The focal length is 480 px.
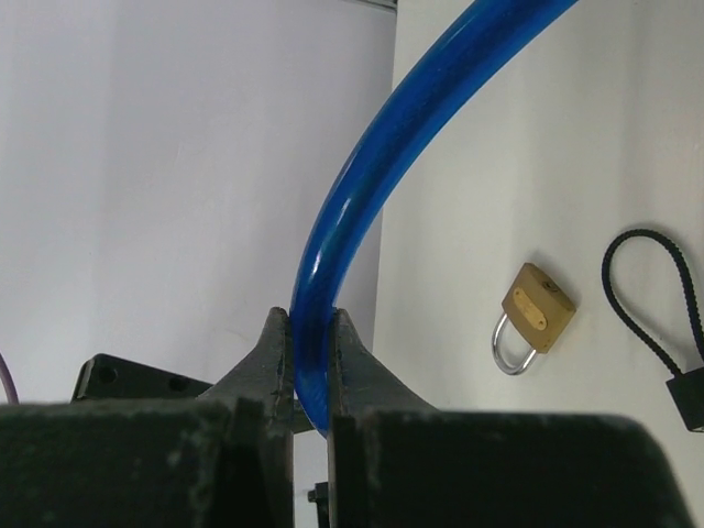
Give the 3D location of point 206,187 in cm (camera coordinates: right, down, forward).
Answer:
(-23.8, -12.5, 75.7)

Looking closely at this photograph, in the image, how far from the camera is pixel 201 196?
75.5 centimetres

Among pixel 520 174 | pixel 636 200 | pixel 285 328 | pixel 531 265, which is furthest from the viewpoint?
pixel 520 174

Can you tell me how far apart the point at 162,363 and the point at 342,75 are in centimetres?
58.0

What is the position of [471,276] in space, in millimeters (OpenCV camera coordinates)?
(131, 14, 538)

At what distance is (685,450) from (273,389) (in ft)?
1.083

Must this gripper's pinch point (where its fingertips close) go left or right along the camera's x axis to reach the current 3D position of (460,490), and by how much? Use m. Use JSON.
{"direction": "right", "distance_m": 0.020}

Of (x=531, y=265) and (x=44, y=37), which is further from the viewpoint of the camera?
(x=44, y=37)

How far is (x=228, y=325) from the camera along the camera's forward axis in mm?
768

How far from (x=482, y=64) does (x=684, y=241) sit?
30.0 centimetres

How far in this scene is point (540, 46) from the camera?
0.463m

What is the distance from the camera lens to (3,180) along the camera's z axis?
654 millimetres

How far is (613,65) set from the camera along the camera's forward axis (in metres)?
0.385

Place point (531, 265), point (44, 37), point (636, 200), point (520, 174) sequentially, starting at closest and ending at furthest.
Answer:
1. point (636, 200)
2. point (531, 265)
3. point (520, 174)
4. point (44, 37)

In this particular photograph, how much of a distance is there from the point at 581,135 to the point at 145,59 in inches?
25.37

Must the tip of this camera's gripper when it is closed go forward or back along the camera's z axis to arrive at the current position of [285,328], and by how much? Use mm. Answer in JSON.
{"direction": "back", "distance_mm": 27}

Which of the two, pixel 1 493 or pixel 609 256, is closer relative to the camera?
pixel 1 493

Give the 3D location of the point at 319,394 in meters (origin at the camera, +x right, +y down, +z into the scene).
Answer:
(-0.009, 0.034, 0.125)

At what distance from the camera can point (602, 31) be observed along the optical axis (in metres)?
0.397

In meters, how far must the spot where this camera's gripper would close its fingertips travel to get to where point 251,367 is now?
0.054

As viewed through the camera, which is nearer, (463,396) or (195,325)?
(463,396)

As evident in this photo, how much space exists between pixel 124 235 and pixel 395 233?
420 mm

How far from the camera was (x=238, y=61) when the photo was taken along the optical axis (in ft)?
2.547

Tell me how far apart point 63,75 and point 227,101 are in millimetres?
248

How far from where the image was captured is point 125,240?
2.341 ft

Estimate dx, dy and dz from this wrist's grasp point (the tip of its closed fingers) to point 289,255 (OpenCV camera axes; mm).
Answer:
(-95, -32, 656)

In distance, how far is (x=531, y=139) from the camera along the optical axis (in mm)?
465
